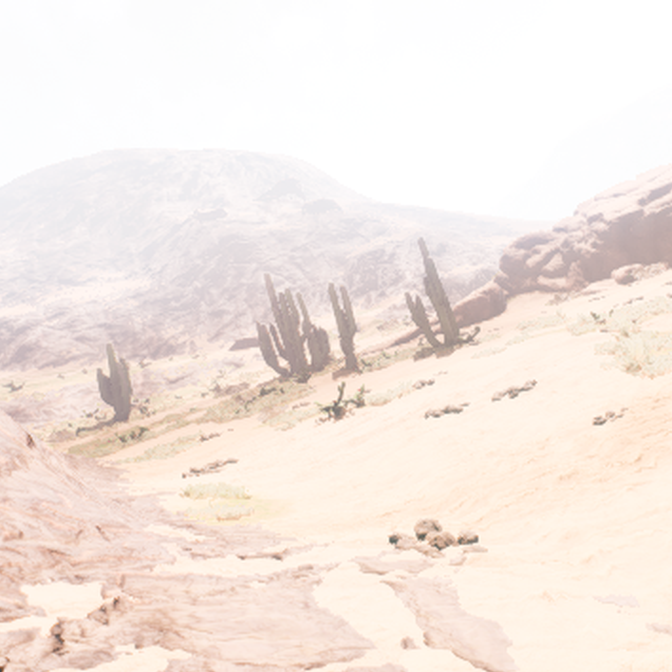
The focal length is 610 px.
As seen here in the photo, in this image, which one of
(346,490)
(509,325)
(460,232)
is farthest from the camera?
(460,232)

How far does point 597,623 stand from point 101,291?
260 ft

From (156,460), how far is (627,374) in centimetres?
939

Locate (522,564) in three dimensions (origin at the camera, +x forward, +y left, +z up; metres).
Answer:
(3.03, -0.93, -1.11)

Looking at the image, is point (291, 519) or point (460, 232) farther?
point (460, 232)

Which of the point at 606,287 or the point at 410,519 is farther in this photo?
the point at 606,287

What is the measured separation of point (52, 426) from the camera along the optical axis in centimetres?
3691

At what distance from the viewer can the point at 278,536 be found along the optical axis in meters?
4.73

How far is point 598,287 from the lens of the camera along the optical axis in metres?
24.3

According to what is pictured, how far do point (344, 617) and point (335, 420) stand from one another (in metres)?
9.94

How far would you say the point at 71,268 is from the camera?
3291 inches

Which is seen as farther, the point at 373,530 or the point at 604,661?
the point at 373,530

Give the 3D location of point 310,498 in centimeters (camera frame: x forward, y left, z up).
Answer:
(657, 22, -164)

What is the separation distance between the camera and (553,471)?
5.02 metres

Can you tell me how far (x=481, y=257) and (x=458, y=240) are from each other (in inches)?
270

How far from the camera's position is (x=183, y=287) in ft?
234

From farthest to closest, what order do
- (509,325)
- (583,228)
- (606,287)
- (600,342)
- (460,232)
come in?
1. (460,232)
2. (583,228)
3. (606,287)
4. (509,325)
5. (600,342)

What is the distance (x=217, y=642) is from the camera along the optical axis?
1.91 m

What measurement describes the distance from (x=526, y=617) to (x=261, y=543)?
2.00 meters

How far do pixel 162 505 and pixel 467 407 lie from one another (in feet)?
15.0

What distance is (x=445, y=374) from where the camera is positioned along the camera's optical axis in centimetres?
1362

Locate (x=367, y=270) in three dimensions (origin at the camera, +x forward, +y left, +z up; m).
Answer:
(64.16, -3.59, 7.13)

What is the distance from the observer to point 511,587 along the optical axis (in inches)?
103
